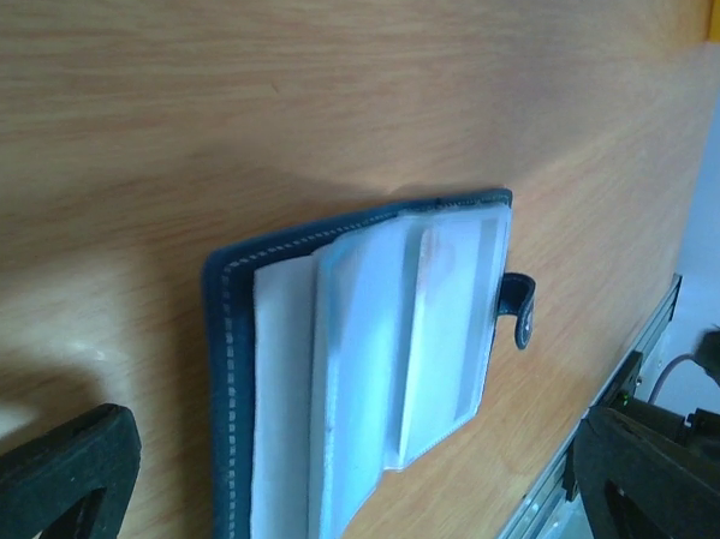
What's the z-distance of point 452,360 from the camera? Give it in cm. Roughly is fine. 18cm.
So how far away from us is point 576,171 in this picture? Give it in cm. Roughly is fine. The camera is 27cm from point 576,171.
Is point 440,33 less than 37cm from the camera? Yes
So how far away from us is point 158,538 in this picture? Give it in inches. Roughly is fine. About 5in from the camera.
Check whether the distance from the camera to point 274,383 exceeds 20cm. No
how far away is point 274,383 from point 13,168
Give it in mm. That's roughly 65mm.
